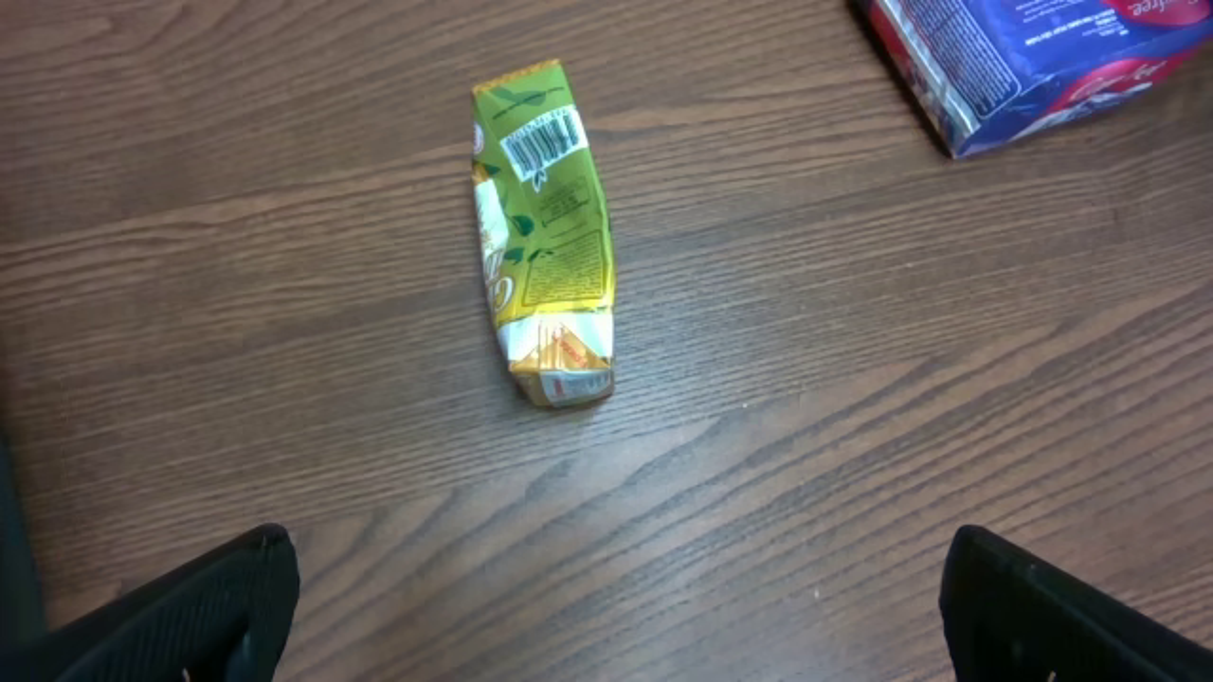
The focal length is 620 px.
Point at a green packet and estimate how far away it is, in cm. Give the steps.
Position in the image: (541, 201)
Opposite edges: (525, 68), (565, 405)
Apparent size = sqrt((565 - 525)^2 + (405 - 68)^2) = 339 px
Physical size ≈ 13.6 cm
Distance = focal length * physical size / apparent size = 620 * 13.6 / 339 = 24.9 cm
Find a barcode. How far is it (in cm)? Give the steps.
Position in the image: (550, 139)
Opposite edges: (514, 168), (580, 124)
Apparent size = sqrt((580 - 514)^2 + (168 - 124)^2) = 79 px
Physical size ≈ 3.1 cm
Distance = focal length * physical size / apparent size = 620 * 3.1 / 79 = 24.3 cm
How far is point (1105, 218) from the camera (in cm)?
31.3
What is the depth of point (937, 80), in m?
0.298
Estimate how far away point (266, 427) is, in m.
0.264
